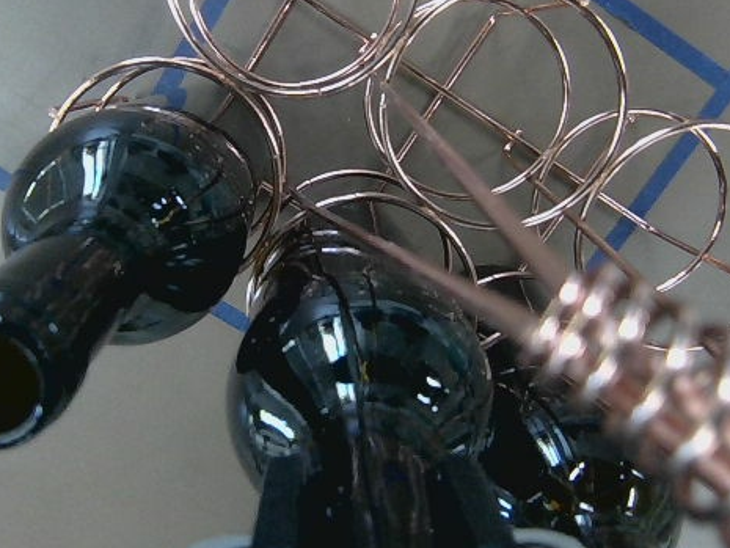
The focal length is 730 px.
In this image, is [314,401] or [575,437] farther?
[575,437]

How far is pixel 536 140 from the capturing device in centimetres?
37.0

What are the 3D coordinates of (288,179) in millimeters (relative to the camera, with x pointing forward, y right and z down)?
(363, -39, -48)

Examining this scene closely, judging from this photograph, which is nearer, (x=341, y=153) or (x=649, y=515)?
(x=649, y=515)

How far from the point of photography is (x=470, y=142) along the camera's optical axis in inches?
14.52

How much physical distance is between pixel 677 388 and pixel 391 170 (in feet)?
0.61

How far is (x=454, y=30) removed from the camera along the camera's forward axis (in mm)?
352

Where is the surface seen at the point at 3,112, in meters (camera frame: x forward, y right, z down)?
(0.350, -0.181, -0.081)

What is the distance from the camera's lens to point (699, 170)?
0.38 meters

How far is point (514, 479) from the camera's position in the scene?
0.24 meters

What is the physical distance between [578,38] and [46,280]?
30.1 cm

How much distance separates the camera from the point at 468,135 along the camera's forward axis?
0.37 metres

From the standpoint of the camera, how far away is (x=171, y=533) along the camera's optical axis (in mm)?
427

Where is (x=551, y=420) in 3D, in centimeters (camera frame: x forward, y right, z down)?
(24.1, 6.0, 4.7)

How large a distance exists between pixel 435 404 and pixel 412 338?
1.8cm

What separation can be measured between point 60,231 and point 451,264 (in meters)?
0.23

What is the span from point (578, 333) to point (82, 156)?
0.16 m

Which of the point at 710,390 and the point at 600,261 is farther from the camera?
the point at 600,261

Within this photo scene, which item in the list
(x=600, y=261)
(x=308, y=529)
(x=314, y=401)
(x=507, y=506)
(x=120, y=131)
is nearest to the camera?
(x=308, y=529)

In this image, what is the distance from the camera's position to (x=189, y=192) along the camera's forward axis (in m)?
0.20

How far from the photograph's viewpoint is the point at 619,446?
0.757 ft

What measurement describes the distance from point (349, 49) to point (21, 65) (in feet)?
0.53

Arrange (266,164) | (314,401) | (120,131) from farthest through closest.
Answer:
(266,164)
(120,131)
(314,401)
